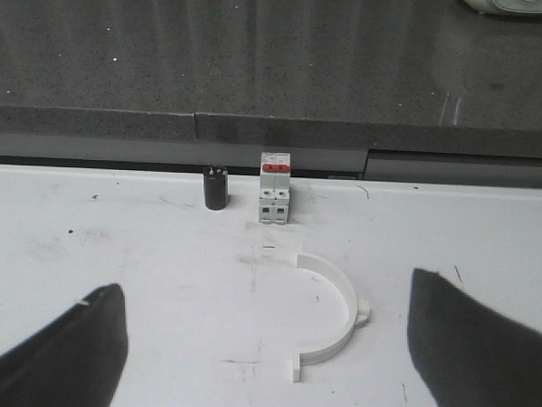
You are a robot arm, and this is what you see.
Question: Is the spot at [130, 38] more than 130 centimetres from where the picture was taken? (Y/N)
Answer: N

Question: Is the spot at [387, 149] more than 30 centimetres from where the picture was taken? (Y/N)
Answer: Y

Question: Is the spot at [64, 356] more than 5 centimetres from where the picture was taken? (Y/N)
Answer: Y

